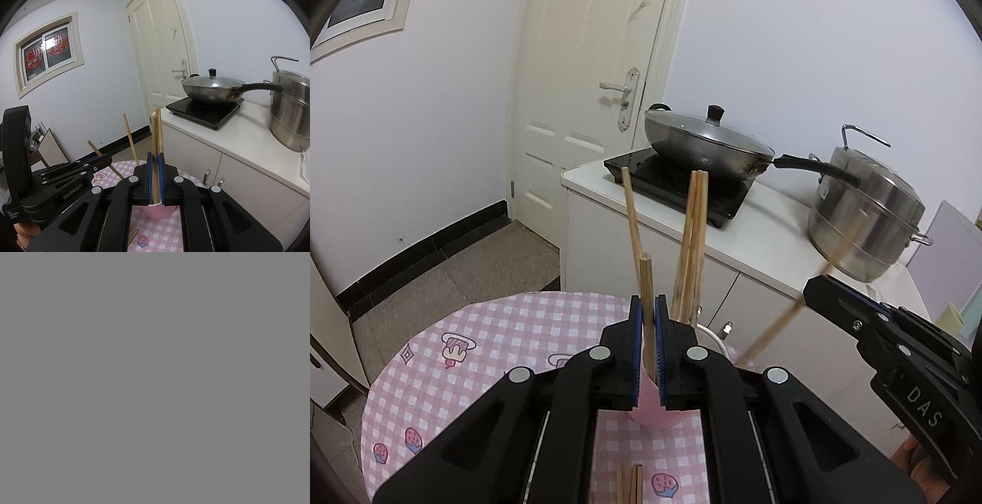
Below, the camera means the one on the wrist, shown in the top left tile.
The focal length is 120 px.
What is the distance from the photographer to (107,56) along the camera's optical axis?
1.240 m

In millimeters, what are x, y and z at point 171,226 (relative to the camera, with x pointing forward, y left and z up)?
(203, -41, -232)

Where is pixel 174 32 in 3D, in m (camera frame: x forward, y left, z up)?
(0.750, -0.164, 0.768)

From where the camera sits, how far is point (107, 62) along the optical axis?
4.157ft

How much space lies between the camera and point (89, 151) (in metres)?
1.506

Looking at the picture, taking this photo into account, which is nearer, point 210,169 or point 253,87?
point 253,87

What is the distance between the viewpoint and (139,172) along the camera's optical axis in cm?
9.0

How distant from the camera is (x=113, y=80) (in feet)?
4.551

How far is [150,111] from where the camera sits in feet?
5.500

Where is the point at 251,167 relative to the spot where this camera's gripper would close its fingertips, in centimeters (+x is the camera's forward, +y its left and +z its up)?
(10.5, -26.7, -7.5)

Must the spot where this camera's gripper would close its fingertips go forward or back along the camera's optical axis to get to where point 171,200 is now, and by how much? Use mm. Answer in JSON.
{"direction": "back", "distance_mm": 64}

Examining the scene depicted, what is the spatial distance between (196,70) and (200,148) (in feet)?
2.111

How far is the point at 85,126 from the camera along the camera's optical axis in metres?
1.378

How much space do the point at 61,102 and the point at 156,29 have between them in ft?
4.381

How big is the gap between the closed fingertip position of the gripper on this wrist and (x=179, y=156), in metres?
0.439

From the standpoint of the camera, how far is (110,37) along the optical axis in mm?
1154

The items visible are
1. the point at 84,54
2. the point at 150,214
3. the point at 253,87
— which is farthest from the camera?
the point at 84,54

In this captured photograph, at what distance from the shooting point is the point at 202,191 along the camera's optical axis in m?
0.071

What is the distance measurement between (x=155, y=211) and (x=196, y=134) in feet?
0.945

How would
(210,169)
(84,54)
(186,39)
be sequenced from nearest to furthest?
(210,169), (186,39), (84,54)

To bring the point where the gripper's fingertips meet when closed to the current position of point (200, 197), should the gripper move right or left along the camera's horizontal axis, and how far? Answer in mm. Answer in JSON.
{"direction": "right", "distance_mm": 29}

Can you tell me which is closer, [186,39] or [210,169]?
[210,169]

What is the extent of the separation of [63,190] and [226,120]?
531 mm

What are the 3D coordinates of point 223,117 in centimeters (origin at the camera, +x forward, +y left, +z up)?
(37.8, -24.9, 3.0)

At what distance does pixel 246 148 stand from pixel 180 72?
835 millimetres

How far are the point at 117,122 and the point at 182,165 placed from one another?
1276mm

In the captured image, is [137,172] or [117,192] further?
[137,172]
